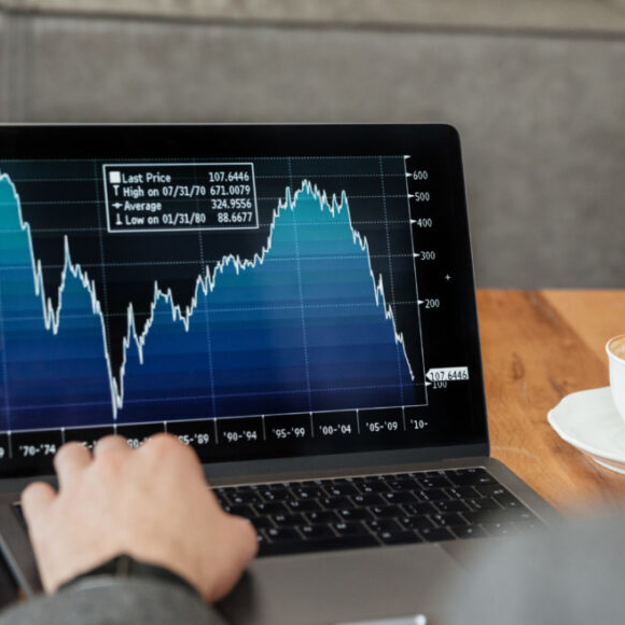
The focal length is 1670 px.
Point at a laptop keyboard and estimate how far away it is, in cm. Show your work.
Pixel: (377, 510)
Opposite edges: (228, 512), (540, 519)
Apparent size = sqrt((540 - 228)**2 + (519 - 512)**2) = 312 px
Physical size ~ 17.4 cm
Distance = focal length * physical size / apparent size = 1670 * 17.4 / 312 = 93.1 cm
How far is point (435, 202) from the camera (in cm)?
103.9
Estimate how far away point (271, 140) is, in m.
1.018
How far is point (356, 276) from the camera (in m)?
1.025
